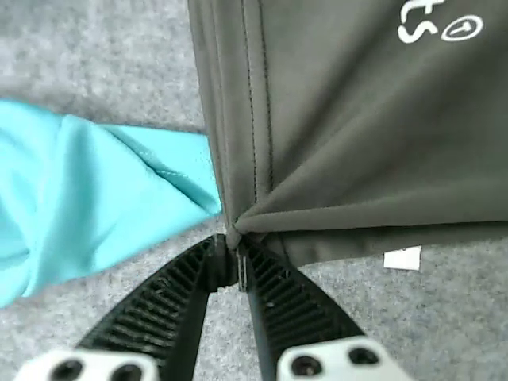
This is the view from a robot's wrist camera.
Q: How long do you think the white label is, in centimeters?
A: 1.4 centimeters
